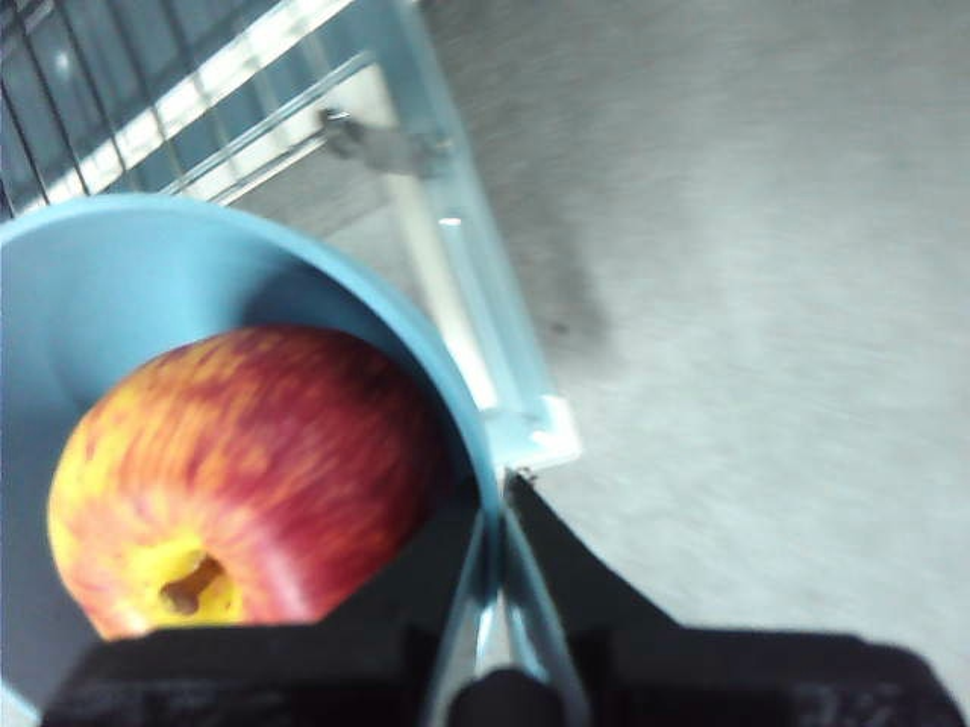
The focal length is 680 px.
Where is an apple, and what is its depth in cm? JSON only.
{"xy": [243, 477], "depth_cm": 11.0}
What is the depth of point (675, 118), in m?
0.23
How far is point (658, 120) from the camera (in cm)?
23.5
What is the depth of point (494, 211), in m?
0.27
